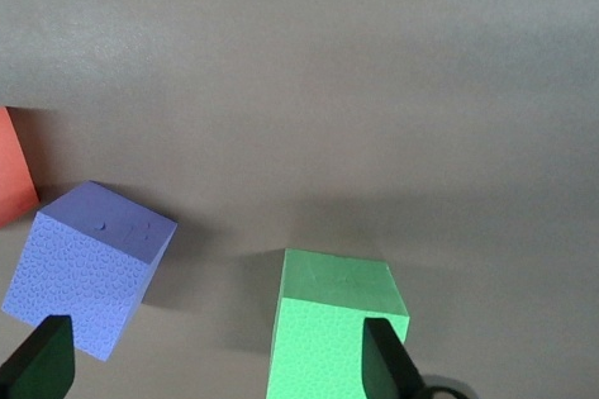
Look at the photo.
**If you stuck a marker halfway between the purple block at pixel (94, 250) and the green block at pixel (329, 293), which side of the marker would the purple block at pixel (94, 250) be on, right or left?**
left

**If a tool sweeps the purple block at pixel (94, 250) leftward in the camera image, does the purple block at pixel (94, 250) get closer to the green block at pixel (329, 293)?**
no

